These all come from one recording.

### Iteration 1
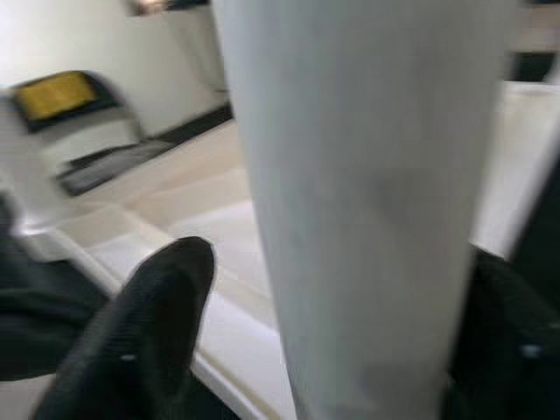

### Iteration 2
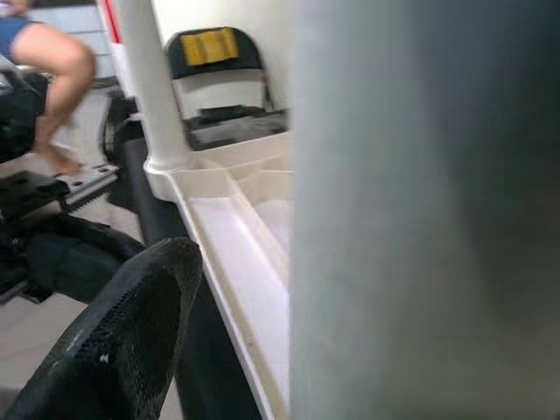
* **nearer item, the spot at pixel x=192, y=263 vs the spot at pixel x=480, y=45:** the spot at pixel x=480, y=45
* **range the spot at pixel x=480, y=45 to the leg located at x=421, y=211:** 3.8 centimetres
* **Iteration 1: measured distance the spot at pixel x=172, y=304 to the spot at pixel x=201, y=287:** 1.4 centimetres
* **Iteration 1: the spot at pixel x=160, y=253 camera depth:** 8.0 centimetres
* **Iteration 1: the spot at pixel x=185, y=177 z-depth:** 38.1 centimetres
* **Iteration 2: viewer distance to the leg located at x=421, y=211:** 5.3 centimetres
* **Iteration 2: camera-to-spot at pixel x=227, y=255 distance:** 27.2 centimetres
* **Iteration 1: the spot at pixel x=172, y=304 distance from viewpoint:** 6.9 centimetres
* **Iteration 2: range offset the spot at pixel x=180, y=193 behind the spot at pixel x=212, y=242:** 5.2 centimetres
